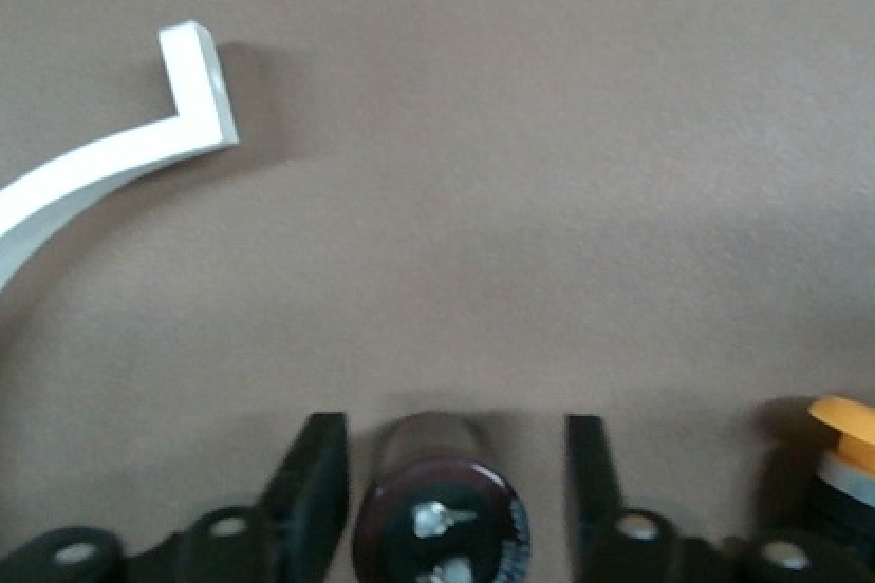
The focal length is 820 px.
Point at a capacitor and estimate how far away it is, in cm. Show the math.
Position in the image: (440, 554)
Endpoints: (364, 501), (529, 554)
Size in the image = sqrt((529 - 364)^2 + (554 - 501)^2) = 173 px
Real size ≈ 2.9 cm
Depth = focal length * real size / size in the image = 820 * 2.9 / 173 = 13.7 cm
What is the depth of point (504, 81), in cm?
19.0
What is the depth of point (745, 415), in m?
0.19
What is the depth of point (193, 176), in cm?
17.9
